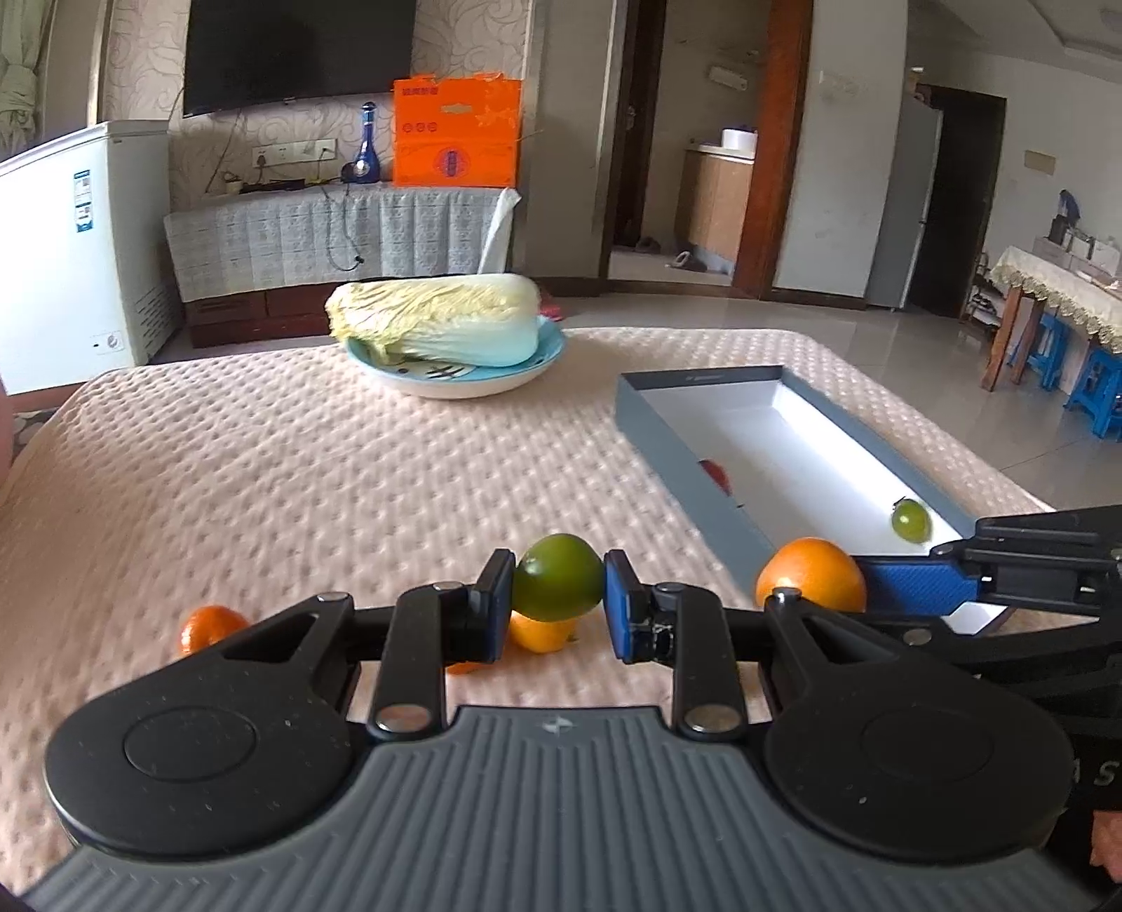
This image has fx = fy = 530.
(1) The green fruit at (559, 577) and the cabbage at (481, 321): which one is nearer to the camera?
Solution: green fruit
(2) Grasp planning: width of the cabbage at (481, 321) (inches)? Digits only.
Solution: 2.8
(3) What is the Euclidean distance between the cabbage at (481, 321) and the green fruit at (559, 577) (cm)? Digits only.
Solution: 33.0
